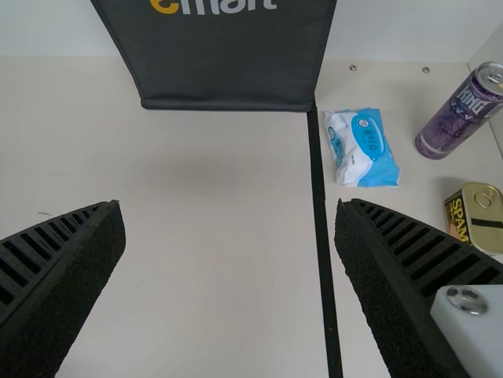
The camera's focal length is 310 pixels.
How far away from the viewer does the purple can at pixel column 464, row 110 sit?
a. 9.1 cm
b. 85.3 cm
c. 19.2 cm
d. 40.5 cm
d
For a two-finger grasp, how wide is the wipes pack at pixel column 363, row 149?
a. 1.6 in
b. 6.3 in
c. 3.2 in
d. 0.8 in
c
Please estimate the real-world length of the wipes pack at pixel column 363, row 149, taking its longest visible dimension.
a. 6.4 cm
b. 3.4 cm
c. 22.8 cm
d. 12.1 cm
d
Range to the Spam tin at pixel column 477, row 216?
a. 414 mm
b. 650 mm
a
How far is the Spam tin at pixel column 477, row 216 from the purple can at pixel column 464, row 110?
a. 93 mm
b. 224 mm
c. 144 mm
c
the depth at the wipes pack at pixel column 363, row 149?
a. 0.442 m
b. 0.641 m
a
